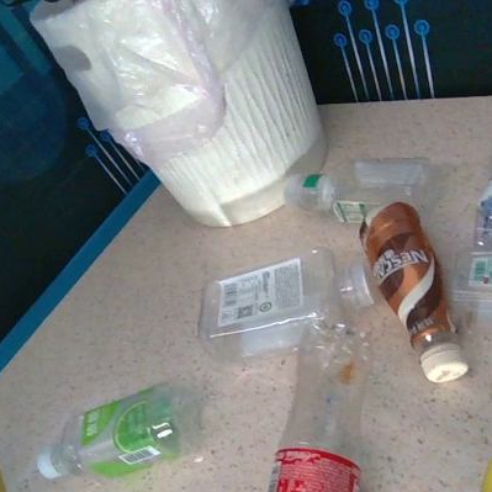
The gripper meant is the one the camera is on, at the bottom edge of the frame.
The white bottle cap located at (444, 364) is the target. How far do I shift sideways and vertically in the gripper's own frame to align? 15.5 centimeters to the right, 13.0 centimeters down
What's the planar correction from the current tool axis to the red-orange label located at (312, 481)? 5.0 centimeters to the right, 17.4 centimeters down
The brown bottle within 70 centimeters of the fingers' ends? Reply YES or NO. YES
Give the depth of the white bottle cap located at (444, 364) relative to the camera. 36.0 centimeters
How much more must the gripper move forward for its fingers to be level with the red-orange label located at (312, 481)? 16.3 centimeters
